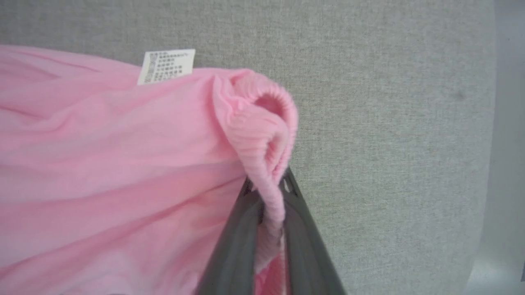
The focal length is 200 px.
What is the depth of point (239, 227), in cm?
6.6
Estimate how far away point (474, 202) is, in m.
0.158
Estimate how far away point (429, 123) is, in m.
0.145
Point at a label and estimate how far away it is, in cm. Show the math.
Pixel: (166, 65)
Edge pixels: (141, 68), (193, 64)
Span in pixels = √((193 - 141)² + (68 - 64)²) = 52 px
Actual span ≈ 2.8 cm
Depth = focal length × actual span / span in pixels = 200 × 2.8 / 52 = 10.8 cm
